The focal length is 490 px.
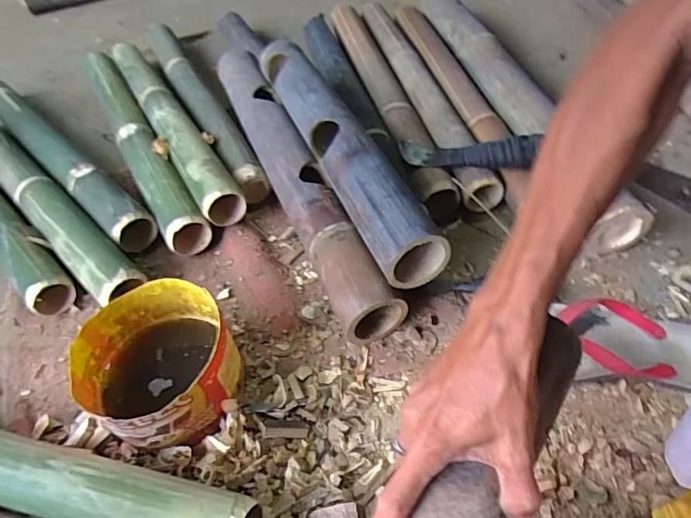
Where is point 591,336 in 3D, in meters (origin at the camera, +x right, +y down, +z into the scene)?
(0.271, 0.085, 0.539)

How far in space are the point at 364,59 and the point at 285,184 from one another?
399 millimetres

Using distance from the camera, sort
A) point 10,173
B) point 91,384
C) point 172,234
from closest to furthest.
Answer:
point 91,384 < point 172,234 < point 10,173

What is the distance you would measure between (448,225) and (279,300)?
10.03 inches

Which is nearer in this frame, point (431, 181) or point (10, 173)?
point (431, 181)

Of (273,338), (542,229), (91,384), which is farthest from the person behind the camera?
(273,338)

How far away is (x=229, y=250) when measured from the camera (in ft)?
2.172

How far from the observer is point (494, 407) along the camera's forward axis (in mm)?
276

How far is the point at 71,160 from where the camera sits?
0.740 meters

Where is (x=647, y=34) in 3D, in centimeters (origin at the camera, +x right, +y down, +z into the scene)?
(17.7, -13.1, 28.6)

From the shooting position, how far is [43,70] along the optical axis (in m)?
1.136

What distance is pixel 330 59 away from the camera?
909mm

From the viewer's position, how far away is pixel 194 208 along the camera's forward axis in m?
0.652

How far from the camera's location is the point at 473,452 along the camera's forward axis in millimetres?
287

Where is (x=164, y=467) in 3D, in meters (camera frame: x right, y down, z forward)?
(-0.174, 0.200, 0.469)

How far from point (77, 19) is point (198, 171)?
0.987 metres

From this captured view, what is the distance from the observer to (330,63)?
893 millimetres

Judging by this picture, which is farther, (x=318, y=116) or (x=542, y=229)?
(x=318, y=116)

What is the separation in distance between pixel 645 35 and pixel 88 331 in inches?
20.92

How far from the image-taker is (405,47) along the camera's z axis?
899mm

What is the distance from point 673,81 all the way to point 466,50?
2.089 ft

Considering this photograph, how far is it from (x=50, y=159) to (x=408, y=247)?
595 millimetres

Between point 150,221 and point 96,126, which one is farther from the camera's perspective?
point 96,126
